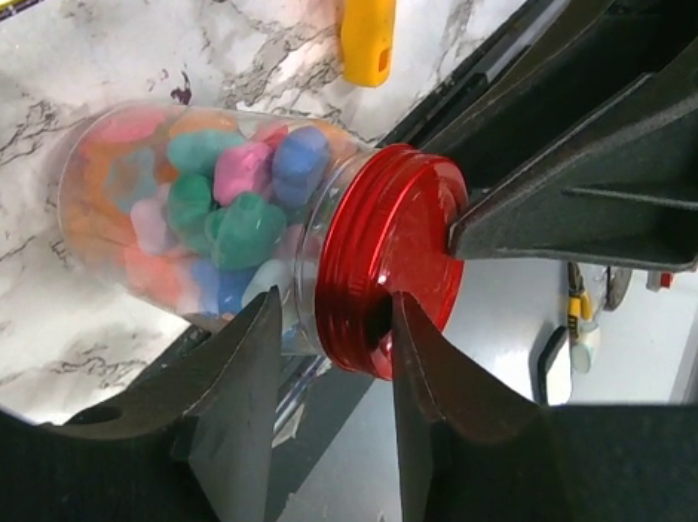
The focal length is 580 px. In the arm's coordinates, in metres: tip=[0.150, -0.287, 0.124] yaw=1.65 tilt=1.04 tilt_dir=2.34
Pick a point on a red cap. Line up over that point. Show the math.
Red cap: at (386, 239)
Where the gripper would land: (86, 225)
Error right in the picture ≈ 0.003 m
Error up in the picture ≈ 0.020 m (measured parallel to the ground, though from here the point appears below the landing spot)
Picture right, in the arm's axes = (cos(yaw), sin(yaw)) = (cos(1.65), sin(1.65)) = (-0.079, 0.997)
Picture up, in the arm's axes = (-sin(yaw), cos(yaw)) = (-0.997, -0.079)
Move = error right · picture right + error up · picture up = 0.003 · (-0.079, 0.997) + 0.020 · (-0.997, -0.079) = (-0.020, 0.001) m
Target = tip + move = (0.150, -0.287) + (-0.020, 0.001) = (0.130, -0.286) m
Length of the move = √((-0.020)² + 0.001²) = 0.02002 m
Lined up before the move (within 0.02 m)? 0.02002 ≥ 0.02, so no
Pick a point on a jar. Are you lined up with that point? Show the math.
Jar: at (198, 208)
Where the gripper would land: (86, 225)
Error right in the picture ≈ -0.007 m (measured parallel to the ground, though from here the point appears right of the landing spot)
Error up in the picture ≈ 0.021 m
Picture right, in the arm's axes = (cos(yaw), sin(yaw)) = (cos(1.65), sin(1.65)) = (-0.079, 0.997)
Picture up, in the arm's axes = (-sin(yaw), cos(yaw)) = (-0.997, -0.079)
Move = error right · picture right + error up · picture up = -0.007 · (-0.079, 0.997) + 0.021 · (-0.997, -0.079) = (-0.020, -0.009) m
Target = tip + move = (0.150, -0.287) + (-0.020, -0.009) = (0.130, -0.296) m
Length of the move = √((-0.020)² + (-0.009)²) = 0.022 m
Lined up (within 0.02 m)? 0.022 ≥ 0.02, so no
